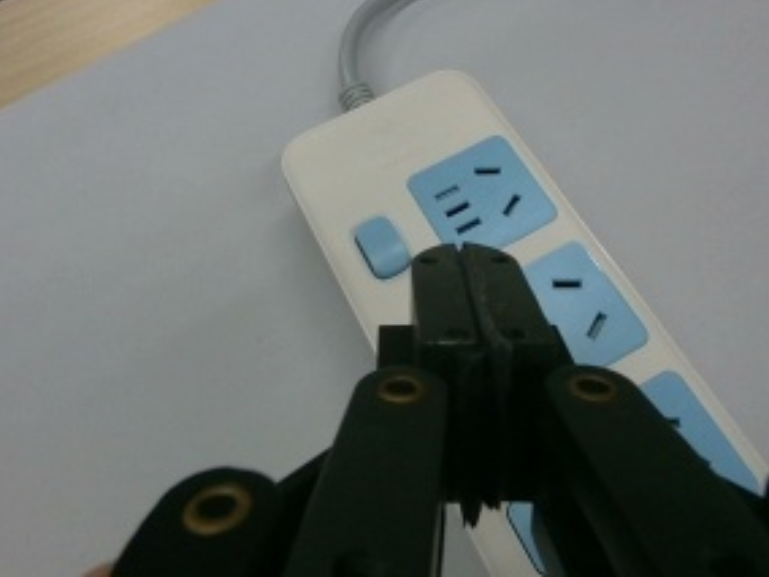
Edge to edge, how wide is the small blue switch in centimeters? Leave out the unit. 1.2
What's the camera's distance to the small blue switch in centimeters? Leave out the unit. 17.0
